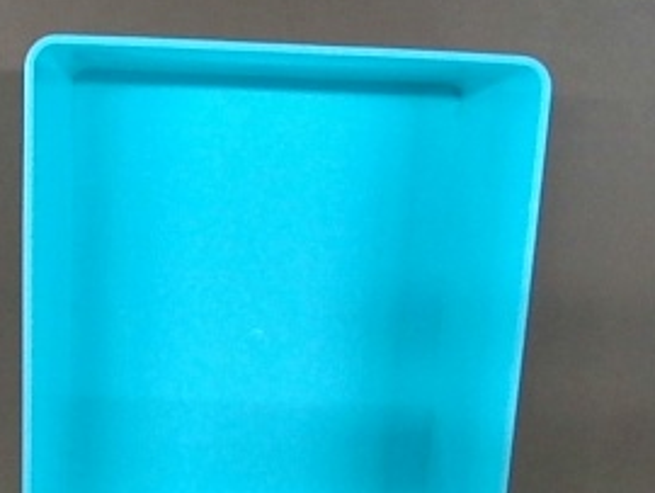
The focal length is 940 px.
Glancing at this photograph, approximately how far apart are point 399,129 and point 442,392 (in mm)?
142

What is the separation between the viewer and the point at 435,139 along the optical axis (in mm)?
500

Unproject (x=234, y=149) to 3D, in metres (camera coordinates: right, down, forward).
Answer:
(-0.049, -0.050, 0.485)

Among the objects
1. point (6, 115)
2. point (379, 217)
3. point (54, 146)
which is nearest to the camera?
point (54, 146)

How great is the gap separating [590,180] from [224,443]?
239mm

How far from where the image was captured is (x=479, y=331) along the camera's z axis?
46.8 cm

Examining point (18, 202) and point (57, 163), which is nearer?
point (57, 163)

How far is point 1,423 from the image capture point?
1.598 ft

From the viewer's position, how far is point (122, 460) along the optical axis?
50.0 centimetres

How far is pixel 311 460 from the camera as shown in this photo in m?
0.52

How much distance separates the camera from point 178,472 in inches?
19.92

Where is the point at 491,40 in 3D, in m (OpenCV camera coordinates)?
(0.082, -0.105, 0.500)

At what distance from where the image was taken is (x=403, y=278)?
50.9 cm

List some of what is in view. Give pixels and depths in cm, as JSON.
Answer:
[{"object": "bin", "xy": [287, 59], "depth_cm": 41.9}]

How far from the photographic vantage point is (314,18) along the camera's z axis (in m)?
0.48

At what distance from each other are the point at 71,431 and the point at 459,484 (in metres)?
0.20

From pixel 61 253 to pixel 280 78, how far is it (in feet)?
0.46

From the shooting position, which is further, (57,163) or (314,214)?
(314,214)
